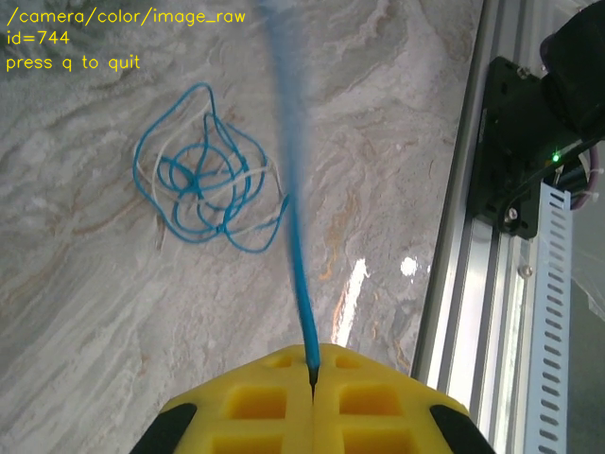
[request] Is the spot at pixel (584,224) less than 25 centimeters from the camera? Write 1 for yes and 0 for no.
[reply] 0
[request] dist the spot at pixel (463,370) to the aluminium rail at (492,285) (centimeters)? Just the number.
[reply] 7.7
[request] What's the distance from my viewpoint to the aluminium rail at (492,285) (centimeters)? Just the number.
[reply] 30.9
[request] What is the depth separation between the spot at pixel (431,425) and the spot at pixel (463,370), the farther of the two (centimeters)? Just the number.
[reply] 21.9
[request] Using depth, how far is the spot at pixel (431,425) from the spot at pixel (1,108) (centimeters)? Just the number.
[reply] 29.5
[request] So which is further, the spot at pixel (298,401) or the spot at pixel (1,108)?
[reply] spot at pixel (1,108)
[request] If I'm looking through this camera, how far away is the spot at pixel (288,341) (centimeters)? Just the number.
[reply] 24.3
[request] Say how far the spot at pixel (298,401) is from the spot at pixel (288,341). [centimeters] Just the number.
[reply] 18.4
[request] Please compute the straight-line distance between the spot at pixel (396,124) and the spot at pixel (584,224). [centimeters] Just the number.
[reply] 22.4
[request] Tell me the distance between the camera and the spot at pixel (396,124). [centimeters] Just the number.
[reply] 33.0
